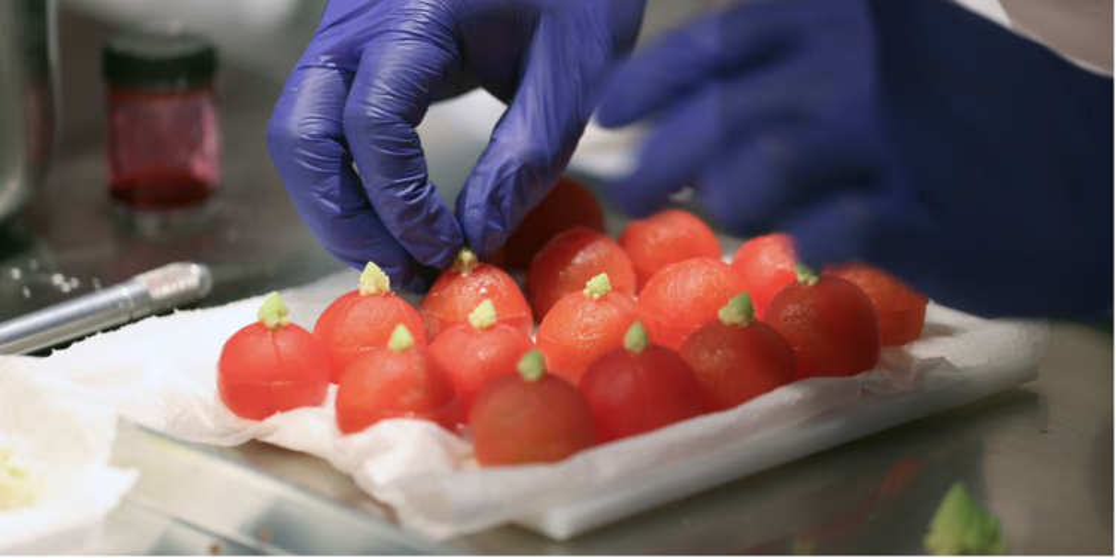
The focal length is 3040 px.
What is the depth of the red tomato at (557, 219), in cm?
115.2
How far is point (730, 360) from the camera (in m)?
1.02
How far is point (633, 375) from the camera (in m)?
1.00
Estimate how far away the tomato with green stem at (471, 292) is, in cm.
107.9
